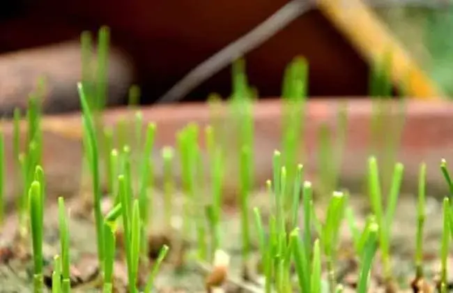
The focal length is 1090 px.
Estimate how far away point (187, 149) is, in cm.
54.8
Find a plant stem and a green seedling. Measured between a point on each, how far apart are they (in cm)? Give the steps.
Plant stem: pixel (419, 222), depth ≈ 45.3 cm
Green seedling: pixel (93, 167), depth ≈ 44.4 cm
Difference across the image ≈ 13.6 cm
Depth difference = 45.3 − 44.4 = 0.9 cm
Straight-line distance = √(difference across the image² + depth difference²) = √(13.6² + 0.9²) = 13.6 cm
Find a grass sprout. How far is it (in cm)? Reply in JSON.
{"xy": [379, 208], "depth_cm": 48.6}
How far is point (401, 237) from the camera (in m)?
0.617
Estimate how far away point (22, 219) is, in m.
0.529
